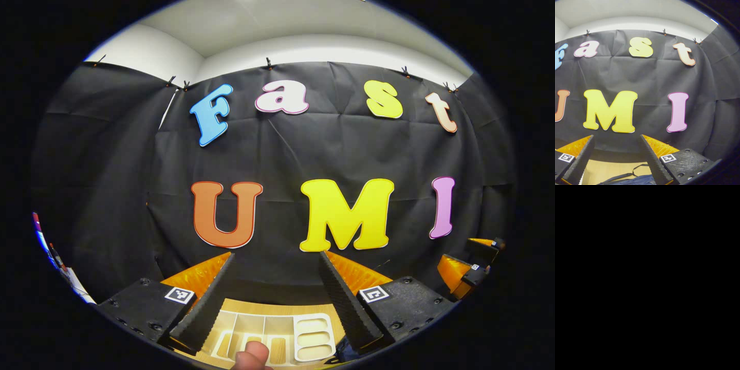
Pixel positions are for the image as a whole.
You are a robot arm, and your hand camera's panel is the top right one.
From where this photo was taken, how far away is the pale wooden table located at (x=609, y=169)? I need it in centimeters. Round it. Roughly 40cm.
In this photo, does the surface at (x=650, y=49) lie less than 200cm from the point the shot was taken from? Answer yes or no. Yes.
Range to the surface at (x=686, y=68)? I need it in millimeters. Roughly 716mm.
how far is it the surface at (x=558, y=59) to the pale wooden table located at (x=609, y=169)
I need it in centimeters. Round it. Roughly 113cm.
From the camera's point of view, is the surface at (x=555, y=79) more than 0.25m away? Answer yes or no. Yes.
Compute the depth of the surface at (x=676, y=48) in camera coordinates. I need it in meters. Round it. Roughly 0.75m.
